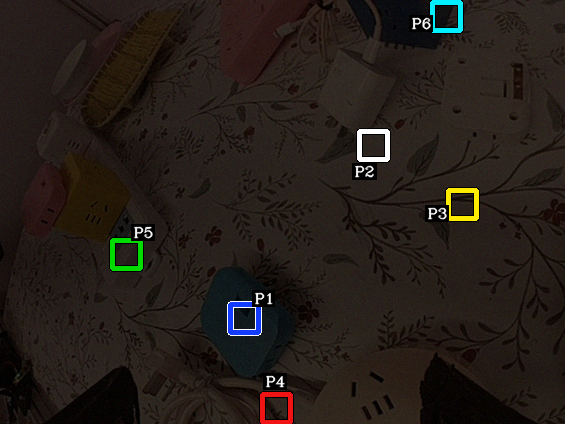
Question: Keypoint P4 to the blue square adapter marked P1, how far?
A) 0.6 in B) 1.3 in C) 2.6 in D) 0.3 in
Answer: C

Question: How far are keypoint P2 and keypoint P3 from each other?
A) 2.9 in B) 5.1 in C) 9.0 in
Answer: A

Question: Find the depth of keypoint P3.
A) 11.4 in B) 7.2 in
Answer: B

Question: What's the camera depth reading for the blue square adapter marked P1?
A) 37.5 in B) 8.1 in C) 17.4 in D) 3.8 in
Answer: B

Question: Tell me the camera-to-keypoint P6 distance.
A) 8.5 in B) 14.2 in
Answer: A

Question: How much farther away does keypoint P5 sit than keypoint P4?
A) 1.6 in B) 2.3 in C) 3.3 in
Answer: C

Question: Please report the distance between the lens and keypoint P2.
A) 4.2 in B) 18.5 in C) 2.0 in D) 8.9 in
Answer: D

